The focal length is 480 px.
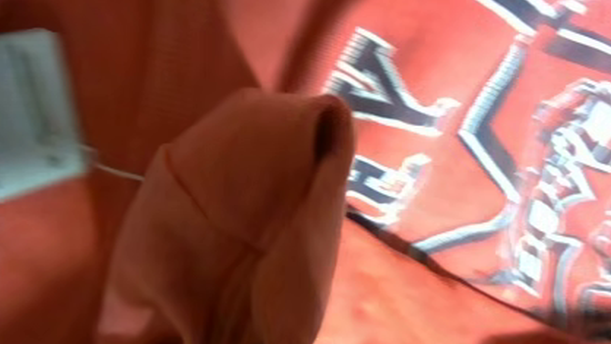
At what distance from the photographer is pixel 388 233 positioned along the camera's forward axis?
6.35 inches

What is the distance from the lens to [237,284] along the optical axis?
0.101 m

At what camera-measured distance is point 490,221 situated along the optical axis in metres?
0.179

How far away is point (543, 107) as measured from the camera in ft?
0.563

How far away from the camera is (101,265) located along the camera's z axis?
11.7cm

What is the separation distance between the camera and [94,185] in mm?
111

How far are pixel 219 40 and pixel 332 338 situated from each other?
0.325 ft

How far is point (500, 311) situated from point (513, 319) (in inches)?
0.47

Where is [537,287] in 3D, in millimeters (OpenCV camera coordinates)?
(109, 55, 224)

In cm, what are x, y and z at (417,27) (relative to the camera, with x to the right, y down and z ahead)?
(2.9, -3.7, 12.7)

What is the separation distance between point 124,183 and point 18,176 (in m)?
0.023

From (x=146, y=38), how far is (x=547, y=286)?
211mm

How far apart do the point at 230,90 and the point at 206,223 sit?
0.039 meters

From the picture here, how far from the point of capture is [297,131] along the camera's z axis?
0.312 feet

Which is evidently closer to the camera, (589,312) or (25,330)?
(25,330)

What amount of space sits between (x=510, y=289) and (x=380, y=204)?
0.325 ft

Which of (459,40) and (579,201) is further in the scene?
(579,201)

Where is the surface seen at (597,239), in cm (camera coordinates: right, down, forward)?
(14.5, 3.4, 23.8)

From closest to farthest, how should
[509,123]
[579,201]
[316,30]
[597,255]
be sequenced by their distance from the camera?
[316,30]
[509,123]
[579,201]
[597,255]

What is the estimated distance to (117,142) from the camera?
0.112 m

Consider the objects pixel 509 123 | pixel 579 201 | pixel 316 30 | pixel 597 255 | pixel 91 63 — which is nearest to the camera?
pixel 91 63

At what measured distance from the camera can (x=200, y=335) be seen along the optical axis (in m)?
0.100

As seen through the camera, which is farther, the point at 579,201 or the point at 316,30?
the point at 579,201
